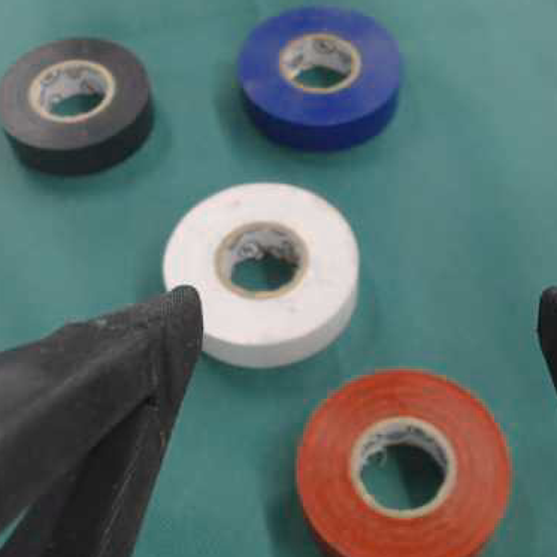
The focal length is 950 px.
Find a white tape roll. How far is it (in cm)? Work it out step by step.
Pixel: (277, 327)
Endpoints: (165, 275), (357, 275)
Apparent size = 357 − 165 = 192 px
True size ≈ 7.6 cm
Distance = focal length × true size ÷ apparent size = 950 × 7.6 ÷ 192 = 37.6 cm
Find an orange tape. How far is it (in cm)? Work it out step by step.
Pixel: (396, 548)
Endpoints: (297, 478), (509, 478)
Apparent size = 509 − 297 = 212 px
True size ≈ 7.4 cm
Distance = focal length × true size ÷ apparent size = 950 × 7.4 ÷ 212 = 33.2 cm
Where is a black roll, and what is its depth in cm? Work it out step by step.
Pixel: (81, 144)
Endpoints: (5, 130), (148, 82)
Apparent size = √((148 − 5)² + (130 − 82)²) = 151 px
True size ≈ 6.5 cm
Distance = focal length × true size ÷ apparent size = 950 × 6.5 ÷ 151 = 40.9 cm
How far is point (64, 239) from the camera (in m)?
0.404
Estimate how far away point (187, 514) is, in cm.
34.1
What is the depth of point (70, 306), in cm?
38.6
